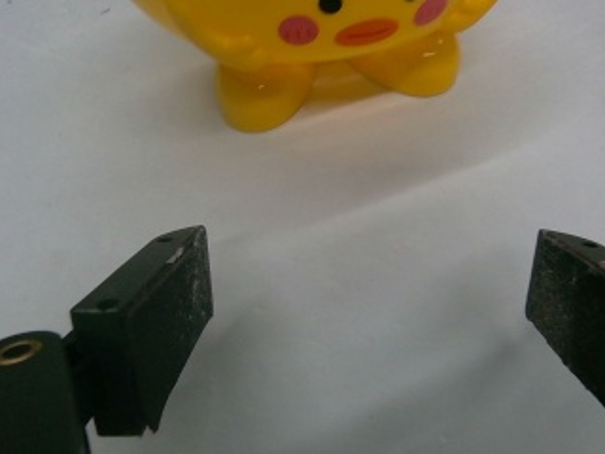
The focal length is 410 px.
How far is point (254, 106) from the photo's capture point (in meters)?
0.136

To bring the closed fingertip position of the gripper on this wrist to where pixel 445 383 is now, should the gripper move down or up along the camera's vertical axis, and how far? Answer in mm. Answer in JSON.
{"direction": "down", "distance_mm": 31}

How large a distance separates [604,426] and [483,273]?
0.148 ft

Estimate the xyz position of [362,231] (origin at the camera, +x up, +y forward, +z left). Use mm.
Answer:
(-1, 121, -18)

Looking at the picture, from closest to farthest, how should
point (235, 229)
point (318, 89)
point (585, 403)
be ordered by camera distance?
1. point (585, 403)
2. point (235, 229)
3. point (318, 89)

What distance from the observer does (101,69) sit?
0.535 ft

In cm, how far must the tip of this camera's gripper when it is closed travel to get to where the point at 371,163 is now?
3.5

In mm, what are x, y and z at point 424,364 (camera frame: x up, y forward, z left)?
(-35, 102, -31)

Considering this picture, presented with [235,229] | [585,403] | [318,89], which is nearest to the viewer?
[585,403]

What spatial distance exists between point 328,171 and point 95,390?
0.089 m

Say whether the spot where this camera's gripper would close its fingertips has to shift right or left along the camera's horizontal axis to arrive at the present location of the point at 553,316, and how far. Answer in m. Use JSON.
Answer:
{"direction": "right", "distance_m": 0.034}

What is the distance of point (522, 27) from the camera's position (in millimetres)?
161

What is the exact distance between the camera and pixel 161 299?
0.242 ft

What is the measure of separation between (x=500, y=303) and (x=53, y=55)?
186 mm

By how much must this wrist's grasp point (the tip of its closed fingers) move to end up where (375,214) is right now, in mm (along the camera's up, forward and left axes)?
(11, 11, -5)

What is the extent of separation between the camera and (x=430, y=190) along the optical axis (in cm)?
12.6

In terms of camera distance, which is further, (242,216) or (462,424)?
(242,216)

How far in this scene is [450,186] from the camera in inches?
4.98

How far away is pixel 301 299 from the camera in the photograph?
113 mm

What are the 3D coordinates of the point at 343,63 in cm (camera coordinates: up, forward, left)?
(6.2, 15.6, -1.6)

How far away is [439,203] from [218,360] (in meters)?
0.078

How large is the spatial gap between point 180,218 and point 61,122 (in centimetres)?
6.3

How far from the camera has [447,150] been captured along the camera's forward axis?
0.437 feet

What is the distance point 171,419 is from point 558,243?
97 millimetres

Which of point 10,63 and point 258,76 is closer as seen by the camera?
point 258,76

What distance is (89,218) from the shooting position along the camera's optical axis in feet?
0.430

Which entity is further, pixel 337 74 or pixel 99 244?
pixel 337 74
